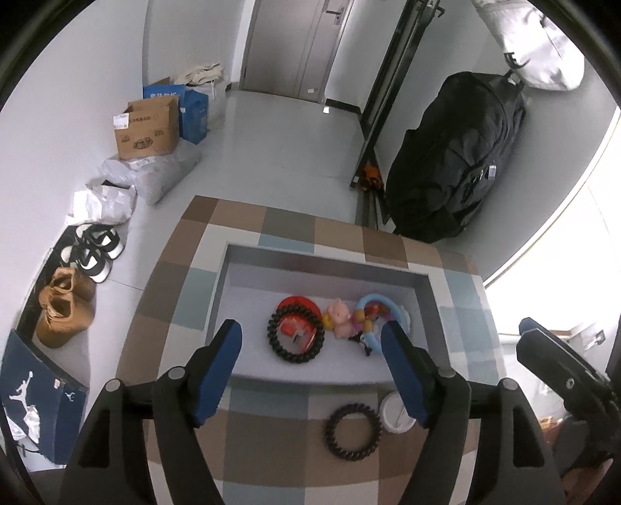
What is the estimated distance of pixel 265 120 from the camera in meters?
1.459

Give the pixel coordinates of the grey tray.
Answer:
(330, 256)

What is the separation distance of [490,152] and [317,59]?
7.053ft

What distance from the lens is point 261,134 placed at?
4.282ft

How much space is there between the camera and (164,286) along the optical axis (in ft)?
0.654

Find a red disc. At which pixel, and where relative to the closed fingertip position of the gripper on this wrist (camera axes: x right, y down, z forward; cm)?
[300, 301], offset (-0.8, -0.1, 9.0)

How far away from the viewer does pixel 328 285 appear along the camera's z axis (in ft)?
0.715

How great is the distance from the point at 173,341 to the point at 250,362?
70mm

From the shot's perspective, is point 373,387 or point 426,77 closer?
point 373,387

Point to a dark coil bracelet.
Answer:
(295, 334)

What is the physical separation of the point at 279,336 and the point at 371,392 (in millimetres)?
98

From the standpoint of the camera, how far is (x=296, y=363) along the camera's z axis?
7.54 inches

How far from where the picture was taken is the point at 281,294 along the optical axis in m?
0.225

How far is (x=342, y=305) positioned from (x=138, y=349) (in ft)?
0.618

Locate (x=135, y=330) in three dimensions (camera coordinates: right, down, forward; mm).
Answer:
(-156, 58, 166)

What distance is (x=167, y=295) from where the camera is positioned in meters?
0.195

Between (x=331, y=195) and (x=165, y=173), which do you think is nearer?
(x=165, y=173)

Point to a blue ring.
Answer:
[378,310]

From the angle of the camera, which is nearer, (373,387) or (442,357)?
(442,357)

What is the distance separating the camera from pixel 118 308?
1.763 feet

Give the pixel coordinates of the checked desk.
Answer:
[252,439]

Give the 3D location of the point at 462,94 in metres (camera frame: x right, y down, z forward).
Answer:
(0.315, -0.351, 0.321)
